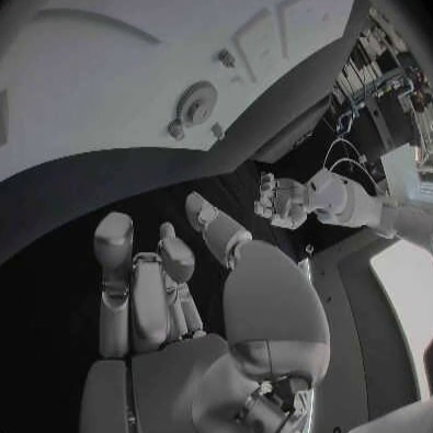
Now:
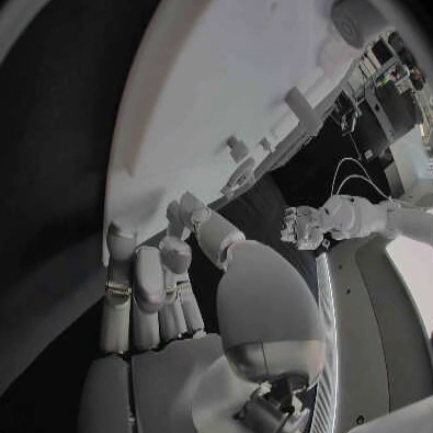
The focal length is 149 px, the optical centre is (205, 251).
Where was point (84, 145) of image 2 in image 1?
moved
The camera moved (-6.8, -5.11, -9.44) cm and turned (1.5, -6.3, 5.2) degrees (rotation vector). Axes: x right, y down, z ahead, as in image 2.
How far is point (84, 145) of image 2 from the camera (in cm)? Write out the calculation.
Match in image 1: it moved, so can't triangulate
Estimated depth ~ 4.5 cm
